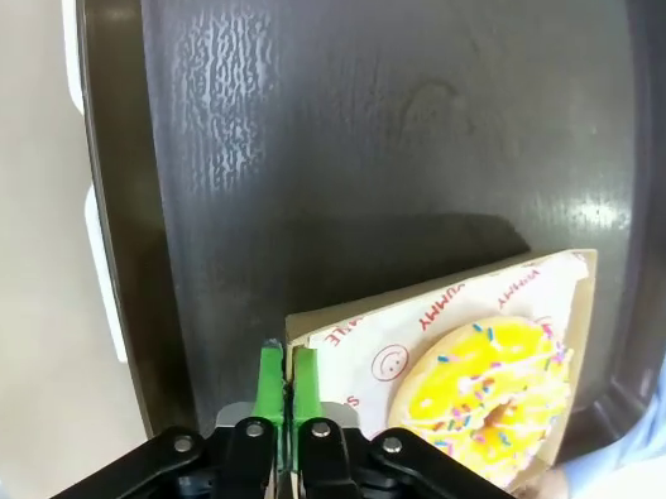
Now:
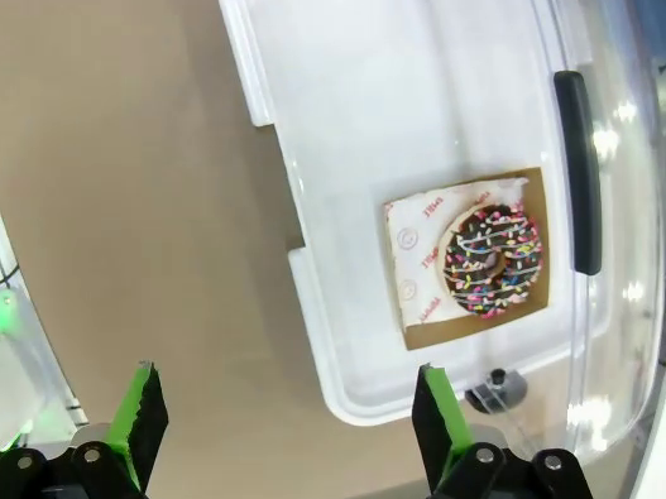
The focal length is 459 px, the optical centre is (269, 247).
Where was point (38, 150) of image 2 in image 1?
out of view
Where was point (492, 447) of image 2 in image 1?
on the gripper
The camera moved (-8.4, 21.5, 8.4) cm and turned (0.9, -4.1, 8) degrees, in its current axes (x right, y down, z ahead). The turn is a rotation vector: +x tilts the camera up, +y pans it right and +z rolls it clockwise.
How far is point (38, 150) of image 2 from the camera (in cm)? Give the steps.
In image 1: out of view, so can't triangulate
Depth: about 35.1 cm
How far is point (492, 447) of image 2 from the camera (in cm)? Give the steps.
In image 1: it moves with the camera, so can't triangulate
Depth: about 8.8 cm
